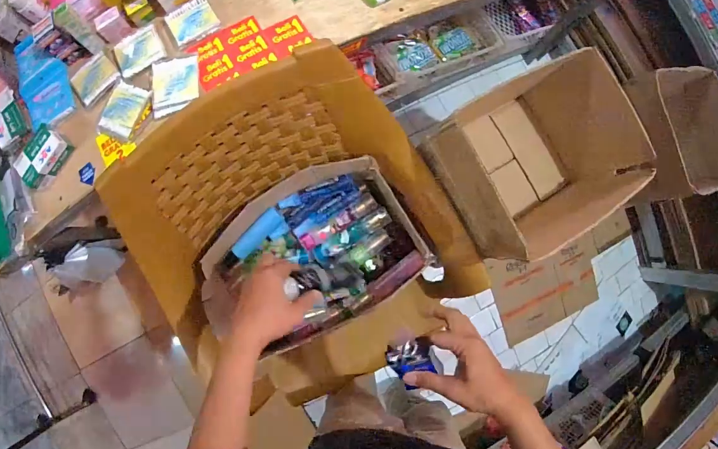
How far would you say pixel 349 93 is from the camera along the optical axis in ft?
1.965

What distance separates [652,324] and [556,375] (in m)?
0.582

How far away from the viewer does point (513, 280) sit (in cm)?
134.7

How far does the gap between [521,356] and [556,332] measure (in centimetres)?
17.8

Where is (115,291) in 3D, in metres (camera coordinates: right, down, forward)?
(-0.897, 0.232, 1.217)

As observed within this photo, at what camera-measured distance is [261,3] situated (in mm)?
536

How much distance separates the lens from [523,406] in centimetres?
36.8

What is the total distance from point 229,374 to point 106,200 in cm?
33.9

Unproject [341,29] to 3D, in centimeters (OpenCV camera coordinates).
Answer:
(-2.0, -30.3, 54.8)

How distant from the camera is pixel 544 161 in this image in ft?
2.985

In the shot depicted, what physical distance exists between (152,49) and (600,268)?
5.477 ft

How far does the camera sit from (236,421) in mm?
382

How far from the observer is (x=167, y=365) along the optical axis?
1176 mm

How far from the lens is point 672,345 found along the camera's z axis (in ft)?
3.430

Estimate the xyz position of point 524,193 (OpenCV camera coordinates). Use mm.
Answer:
(418, -85, 921)

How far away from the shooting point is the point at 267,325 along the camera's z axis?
42.8 centimetres
